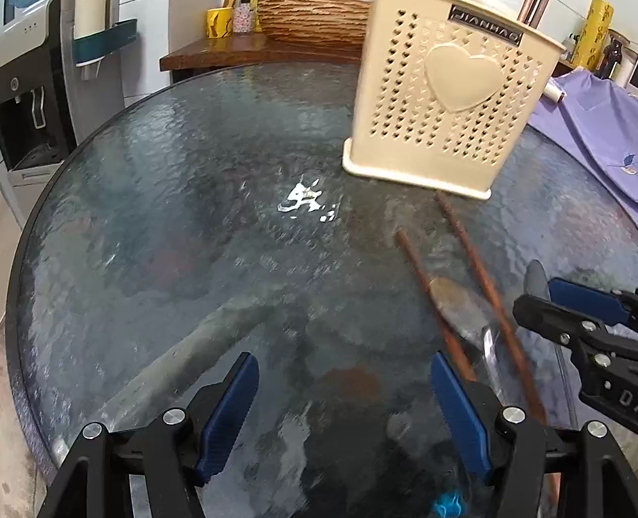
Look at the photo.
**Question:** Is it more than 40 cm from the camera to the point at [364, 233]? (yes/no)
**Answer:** no

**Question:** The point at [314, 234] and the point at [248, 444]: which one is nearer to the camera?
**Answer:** the point at [248, 444]

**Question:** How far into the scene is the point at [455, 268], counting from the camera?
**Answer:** about 18 cm

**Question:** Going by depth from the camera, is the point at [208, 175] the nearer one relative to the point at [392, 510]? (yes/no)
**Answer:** no

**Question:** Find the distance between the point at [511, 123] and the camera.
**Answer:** about 18 cm

